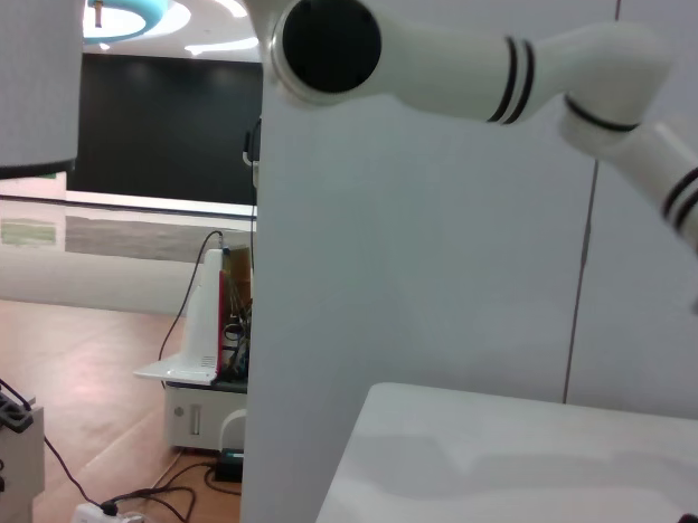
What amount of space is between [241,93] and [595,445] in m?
4.360

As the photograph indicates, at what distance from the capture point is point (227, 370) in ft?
6.668

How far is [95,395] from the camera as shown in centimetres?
244.6

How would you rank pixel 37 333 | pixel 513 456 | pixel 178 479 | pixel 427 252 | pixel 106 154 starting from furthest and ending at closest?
1. pixel 106 154
2. pixel 37 333
3. pixel 178 479
4. pixel 427 252
5. pixel 513 456

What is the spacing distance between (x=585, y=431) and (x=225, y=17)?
160.70 inches

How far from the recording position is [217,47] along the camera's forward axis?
14.423ft

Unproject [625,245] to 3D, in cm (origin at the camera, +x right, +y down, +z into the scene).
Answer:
(29.8, -1.7, 73.2)

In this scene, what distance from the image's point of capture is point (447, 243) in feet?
2.491

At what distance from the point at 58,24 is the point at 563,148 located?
0.579 meters

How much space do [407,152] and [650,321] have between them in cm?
32.2

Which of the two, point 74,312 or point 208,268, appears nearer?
point 208,268

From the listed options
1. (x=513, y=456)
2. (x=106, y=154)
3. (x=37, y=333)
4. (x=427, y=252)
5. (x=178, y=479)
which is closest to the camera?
(x=513, y=456)

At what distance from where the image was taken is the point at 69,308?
352.4 centimetres

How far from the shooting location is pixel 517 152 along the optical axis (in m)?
0.733

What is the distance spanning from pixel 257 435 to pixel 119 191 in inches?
173.72

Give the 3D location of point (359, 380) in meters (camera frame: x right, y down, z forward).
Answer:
(0.013, 0.142, 0.803)

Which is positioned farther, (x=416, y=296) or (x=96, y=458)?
(x=96, y=458)

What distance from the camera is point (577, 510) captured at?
0.510m

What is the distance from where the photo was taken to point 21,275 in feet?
12.950

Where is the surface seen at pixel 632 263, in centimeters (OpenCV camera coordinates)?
(30.6, 0.2, 73.4)

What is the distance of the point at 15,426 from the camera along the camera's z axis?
1.003 meters

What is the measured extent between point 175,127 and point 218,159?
373mm

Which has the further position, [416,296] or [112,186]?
[112,186]
